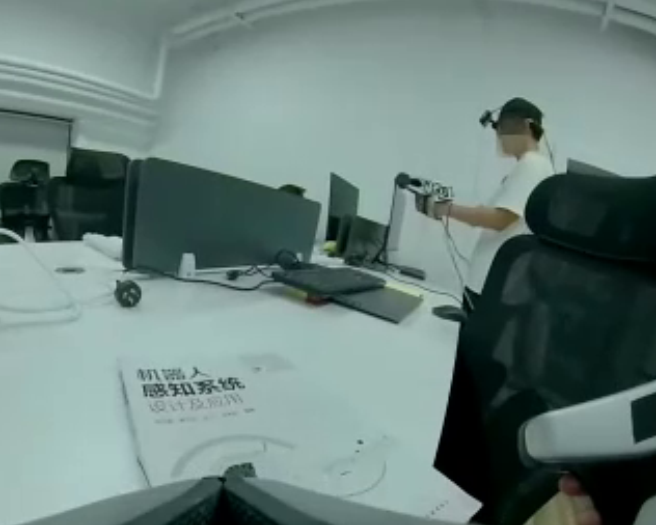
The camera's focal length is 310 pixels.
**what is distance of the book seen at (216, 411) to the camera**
I'd estimate 0.7 feet.

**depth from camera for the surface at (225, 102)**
10.1 feet.

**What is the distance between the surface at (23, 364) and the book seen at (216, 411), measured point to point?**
Close to 0.7 feet.

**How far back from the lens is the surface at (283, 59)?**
It's 9.3 feet away.

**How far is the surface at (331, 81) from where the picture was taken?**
About 8.8 feet.

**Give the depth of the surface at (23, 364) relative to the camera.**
Estimated at 0.6 feet.

